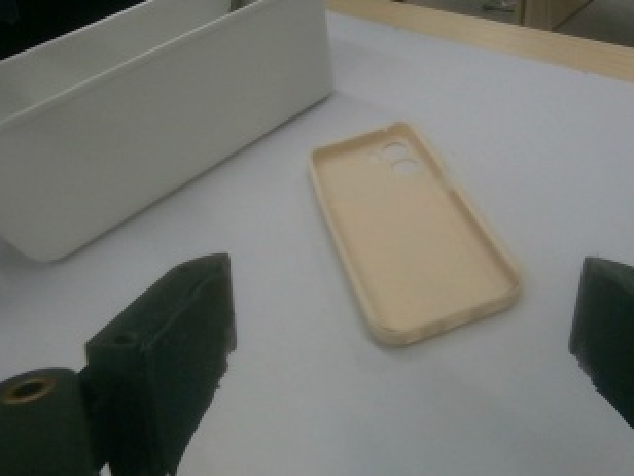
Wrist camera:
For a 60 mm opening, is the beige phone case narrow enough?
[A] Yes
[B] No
B
